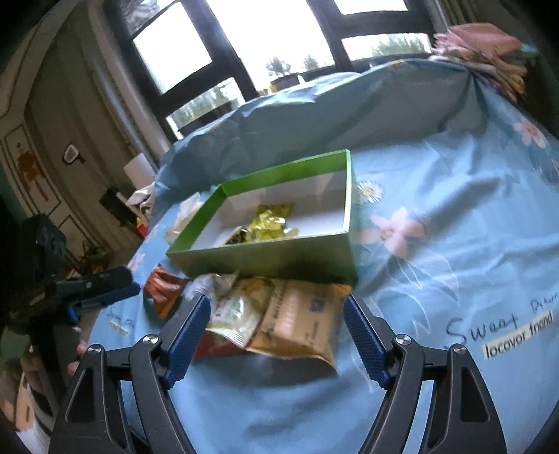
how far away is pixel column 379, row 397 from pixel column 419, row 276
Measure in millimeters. roughly 127 mm
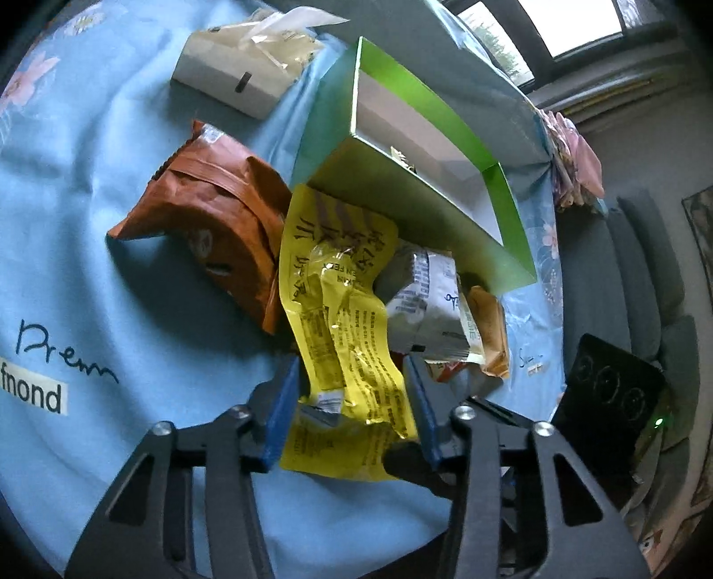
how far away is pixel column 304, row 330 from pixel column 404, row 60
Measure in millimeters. roughly 519 mm
